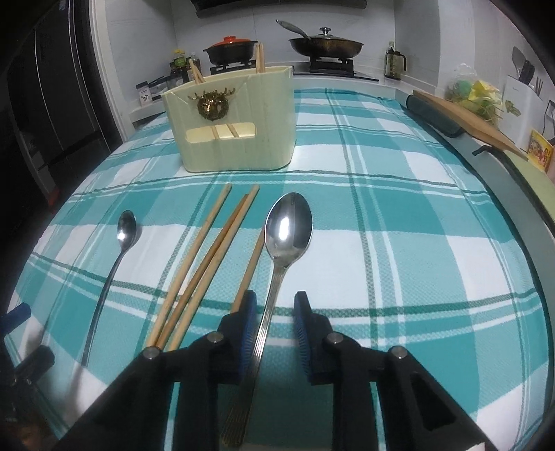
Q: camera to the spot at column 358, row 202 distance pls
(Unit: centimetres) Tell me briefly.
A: Estimated at 20.9 cm.
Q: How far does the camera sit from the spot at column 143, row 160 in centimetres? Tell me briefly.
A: Roughly 35.0 cm from the viewpoint.
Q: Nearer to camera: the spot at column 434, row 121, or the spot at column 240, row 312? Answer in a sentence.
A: The closer one is the spot at column 240, row 312.
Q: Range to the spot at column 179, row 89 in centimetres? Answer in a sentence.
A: I'd say 18.4 cm.
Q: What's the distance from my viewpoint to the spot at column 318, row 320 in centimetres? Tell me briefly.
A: Roughly 9.6 cm from the viewpoint.
